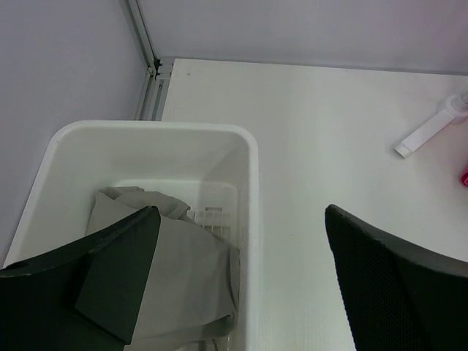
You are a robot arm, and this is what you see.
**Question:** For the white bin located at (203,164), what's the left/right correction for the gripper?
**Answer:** 59mm left

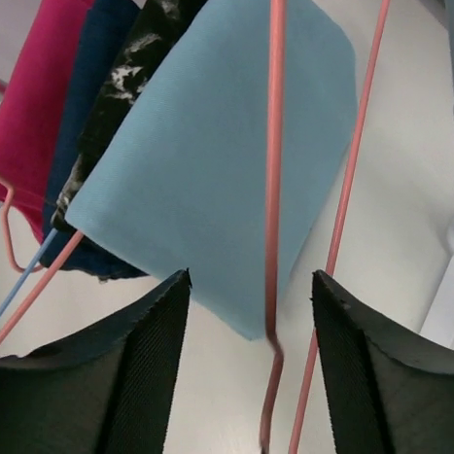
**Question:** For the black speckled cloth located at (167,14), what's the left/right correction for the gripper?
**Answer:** 61mm left

